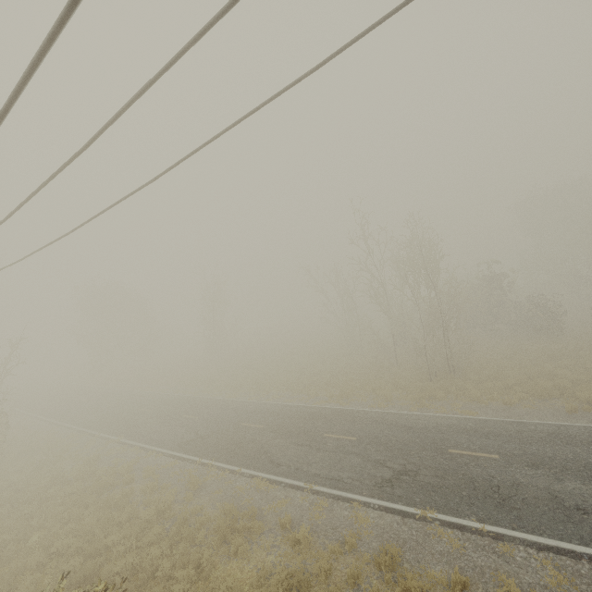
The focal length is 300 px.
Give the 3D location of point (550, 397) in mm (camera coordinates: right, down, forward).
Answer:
(13829, 5496, 16062)

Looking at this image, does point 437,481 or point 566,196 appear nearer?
point 437,481

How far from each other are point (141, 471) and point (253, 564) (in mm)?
9395

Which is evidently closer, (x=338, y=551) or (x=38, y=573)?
(x=338, y=551)

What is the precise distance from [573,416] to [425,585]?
1224 cm

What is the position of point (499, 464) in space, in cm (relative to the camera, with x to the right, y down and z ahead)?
(765, 636, 1115)

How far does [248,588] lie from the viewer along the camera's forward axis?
330 inches

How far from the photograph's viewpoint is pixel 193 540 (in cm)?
1032

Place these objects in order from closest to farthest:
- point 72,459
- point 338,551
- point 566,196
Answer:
point 338,551 → point 72,459 → point 566,196

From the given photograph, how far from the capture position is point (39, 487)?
14.9 metres

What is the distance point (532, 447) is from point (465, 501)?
4475mm

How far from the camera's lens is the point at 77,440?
2092cm

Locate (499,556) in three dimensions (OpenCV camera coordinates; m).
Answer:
(5.51, 7.04, 8.00)

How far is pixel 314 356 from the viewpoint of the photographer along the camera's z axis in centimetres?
3450

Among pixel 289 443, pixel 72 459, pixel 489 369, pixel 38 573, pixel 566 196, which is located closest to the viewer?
pixel 38 573

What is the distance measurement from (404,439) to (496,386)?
9333 mm

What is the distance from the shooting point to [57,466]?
1684cm

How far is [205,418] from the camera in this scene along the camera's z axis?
2041 cm

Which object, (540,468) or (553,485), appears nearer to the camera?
(553,485)

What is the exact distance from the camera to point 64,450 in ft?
64.2

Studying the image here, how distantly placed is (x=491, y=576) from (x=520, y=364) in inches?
695
